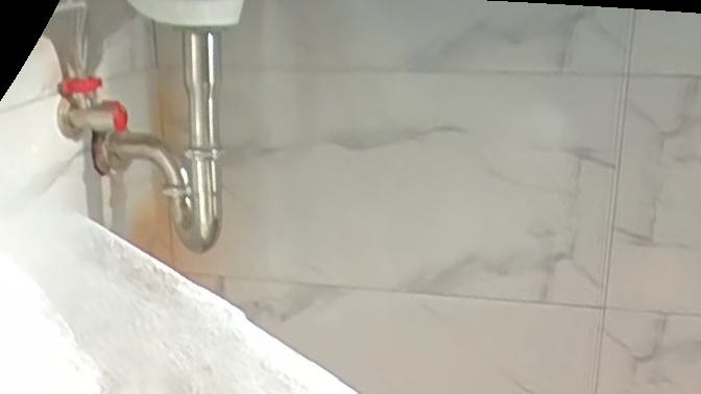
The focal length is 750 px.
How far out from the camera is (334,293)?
3.430ft

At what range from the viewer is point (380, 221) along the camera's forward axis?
1.185m

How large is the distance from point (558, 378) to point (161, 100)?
65.8cm

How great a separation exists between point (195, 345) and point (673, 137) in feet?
2.228

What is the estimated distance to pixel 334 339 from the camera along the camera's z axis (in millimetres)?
1080

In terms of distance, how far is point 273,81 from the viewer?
1319 mm

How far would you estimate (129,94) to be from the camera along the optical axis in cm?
94.3

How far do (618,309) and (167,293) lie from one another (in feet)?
2.379

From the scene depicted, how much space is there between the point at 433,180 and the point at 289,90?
0.390m

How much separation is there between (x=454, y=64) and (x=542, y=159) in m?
0.173

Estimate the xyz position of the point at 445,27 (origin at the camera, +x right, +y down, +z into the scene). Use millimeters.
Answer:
(126, -224, 984)

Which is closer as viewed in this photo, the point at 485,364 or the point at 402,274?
the point at 485,364

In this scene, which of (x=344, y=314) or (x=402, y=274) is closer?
(x=344, y=314)

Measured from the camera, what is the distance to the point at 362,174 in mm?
1133

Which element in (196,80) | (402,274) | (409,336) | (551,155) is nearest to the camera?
(196,80)

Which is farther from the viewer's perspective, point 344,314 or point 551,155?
point 344,314

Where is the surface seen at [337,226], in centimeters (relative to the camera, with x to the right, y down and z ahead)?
(-2.2, 5.0, 124.7)

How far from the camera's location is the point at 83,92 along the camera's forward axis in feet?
2.587

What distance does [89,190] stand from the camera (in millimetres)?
847

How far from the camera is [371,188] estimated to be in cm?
113.7

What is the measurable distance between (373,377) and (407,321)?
0.420 ft

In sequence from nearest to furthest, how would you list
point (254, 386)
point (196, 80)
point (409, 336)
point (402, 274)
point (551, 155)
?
point (254, 386)
point (196, 80)
point (551, 155)
point (409, 336)
point (402, 274)

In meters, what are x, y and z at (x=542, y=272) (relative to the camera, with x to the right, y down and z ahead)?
(0.248, 0.097, 0.959)
